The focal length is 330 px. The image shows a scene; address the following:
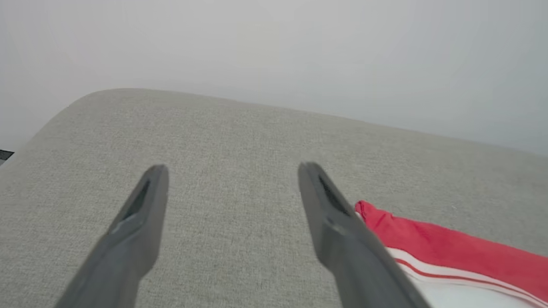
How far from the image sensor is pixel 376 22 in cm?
56.1

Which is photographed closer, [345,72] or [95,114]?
[95,114]

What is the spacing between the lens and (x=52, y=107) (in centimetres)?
67.6

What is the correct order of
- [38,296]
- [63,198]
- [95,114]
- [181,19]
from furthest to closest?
1. [181,19]
2. [95,114]
3. [63,198]
4. [38,296]

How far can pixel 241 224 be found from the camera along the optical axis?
28.3cm

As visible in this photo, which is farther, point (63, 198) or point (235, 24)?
point (235, 24)

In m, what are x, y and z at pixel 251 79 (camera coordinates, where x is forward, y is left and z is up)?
(0.618, 0.046, 0.144)

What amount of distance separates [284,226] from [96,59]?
1.786 ft

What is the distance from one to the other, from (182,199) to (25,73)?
0.599 metres

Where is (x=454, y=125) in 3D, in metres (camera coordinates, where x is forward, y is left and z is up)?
(0.690, -0.354, 0.058)

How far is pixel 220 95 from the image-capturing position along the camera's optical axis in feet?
2.089

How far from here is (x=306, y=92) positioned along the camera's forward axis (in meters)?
0.635

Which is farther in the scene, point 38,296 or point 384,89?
point 384,89

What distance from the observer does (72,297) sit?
0.059 metres

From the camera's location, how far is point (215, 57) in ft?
1.948

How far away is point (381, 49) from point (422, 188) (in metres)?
0.318

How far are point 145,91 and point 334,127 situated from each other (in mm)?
287

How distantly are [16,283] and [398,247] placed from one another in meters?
0.292

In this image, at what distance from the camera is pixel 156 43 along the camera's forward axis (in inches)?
22.79

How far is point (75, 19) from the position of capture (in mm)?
556

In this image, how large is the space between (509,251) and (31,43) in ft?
2.651

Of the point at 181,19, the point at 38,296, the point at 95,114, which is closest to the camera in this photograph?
the point at 38,296

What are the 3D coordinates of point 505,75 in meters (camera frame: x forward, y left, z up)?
(0.629, -0.420, 0.144)
